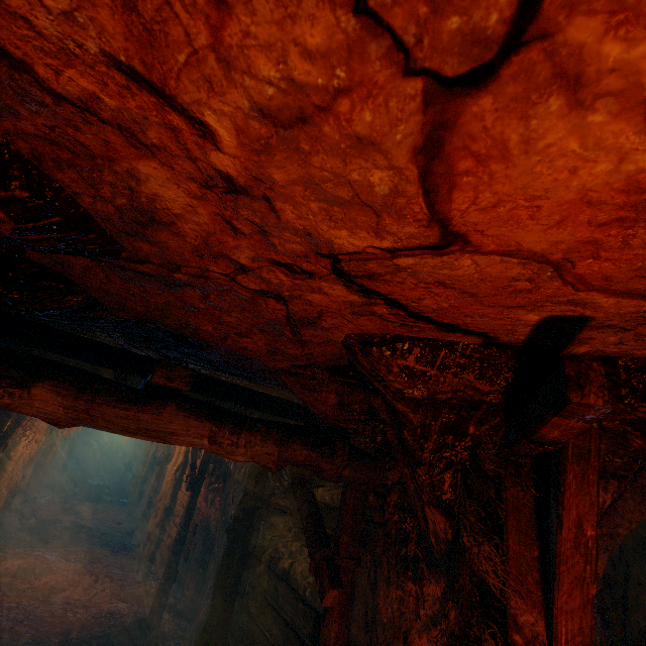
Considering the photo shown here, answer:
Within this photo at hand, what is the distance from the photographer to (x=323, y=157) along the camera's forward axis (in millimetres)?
846

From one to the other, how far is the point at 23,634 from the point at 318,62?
9.74 metres

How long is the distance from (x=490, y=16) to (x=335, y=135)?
0.35 meters

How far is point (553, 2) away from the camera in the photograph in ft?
1.71

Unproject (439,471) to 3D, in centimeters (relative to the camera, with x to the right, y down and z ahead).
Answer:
(89, 114, 246)

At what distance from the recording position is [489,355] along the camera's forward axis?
196 centimetres

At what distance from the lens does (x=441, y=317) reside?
1678mm

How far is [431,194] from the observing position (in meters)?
0.85

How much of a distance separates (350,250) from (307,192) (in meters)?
0.32

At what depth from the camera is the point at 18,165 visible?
4.19 ft

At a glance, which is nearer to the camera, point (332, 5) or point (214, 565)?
point (332, 5)

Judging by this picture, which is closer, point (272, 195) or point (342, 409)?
point (272, 195)

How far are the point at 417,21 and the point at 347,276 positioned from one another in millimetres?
971

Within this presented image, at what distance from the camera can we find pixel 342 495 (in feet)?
10.8

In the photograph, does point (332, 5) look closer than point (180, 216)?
Yes

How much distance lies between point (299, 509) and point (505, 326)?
306 centimetres

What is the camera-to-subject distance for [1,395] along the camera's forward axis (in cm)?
185

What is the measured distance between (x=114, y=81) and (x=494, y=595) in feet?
10.8

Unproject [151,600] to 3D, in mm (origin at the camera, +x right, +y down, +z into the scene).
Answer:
(-4341, 7030, 8195)

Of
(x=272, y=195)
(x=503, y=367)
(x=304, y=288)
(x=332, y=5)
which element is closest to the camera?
(x=332, y=5)

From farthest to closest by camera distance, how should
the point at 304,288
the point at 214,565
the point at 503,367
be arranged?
the point at 214,565, the point at 503,367, the point at 304,288

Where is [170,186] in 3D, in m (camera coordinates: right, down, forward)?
(-0.62, -0.55, 1.30)

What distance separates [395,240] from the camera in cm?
109
